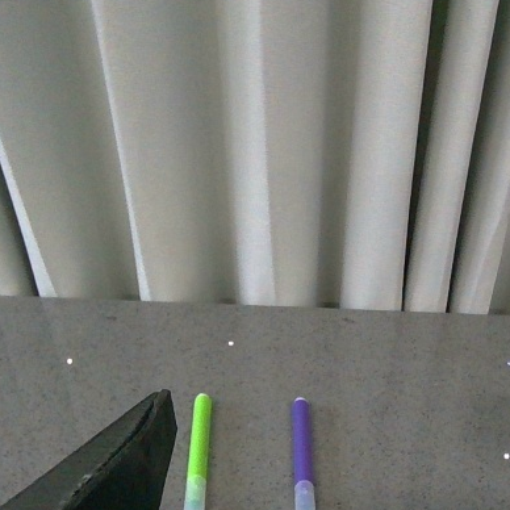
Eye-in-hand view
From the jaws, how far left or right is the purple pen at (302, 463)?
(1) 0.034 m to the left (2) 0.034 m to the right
1
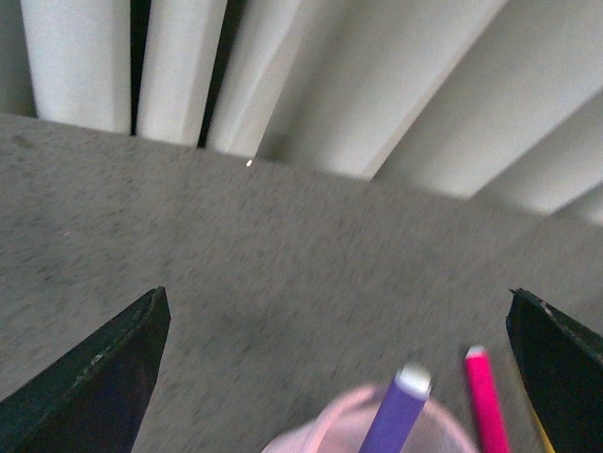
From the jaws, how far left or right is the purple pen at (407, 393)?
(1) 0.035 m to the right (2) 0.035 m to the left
1
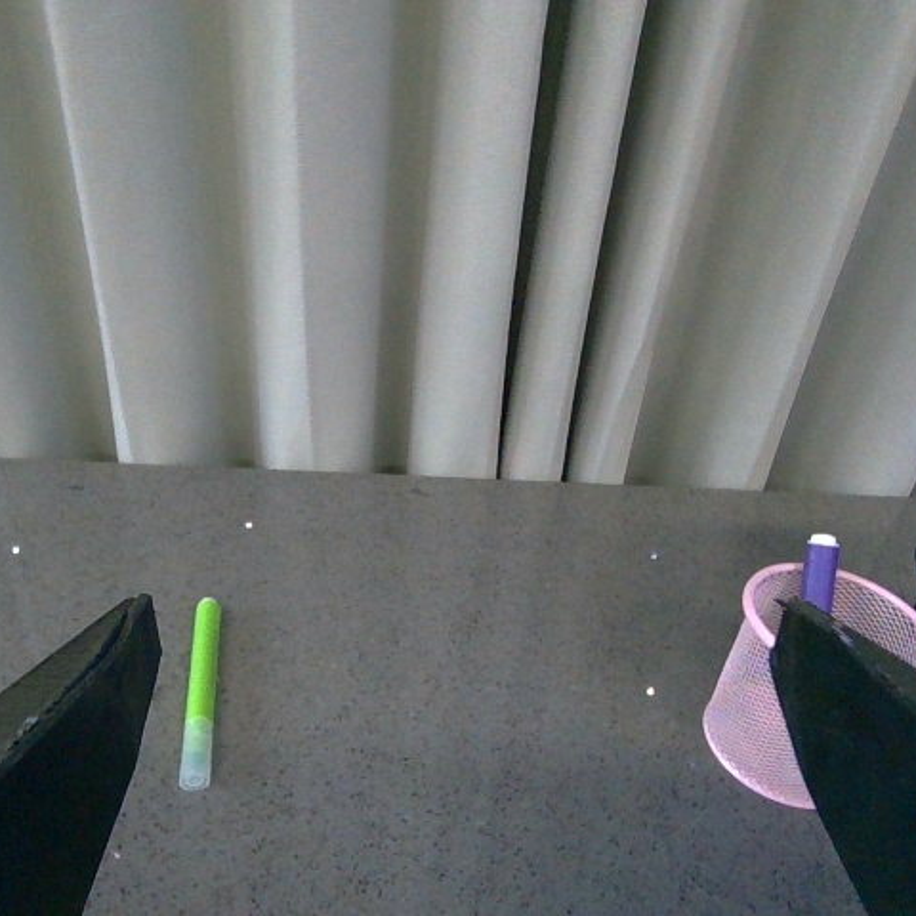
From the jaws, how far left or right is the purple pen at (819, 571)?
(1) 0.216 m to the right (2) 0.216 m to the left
1
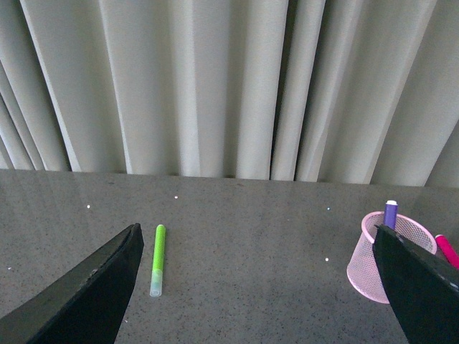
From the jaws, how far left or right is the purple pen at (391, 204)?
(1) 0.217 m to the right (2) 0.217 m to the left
1
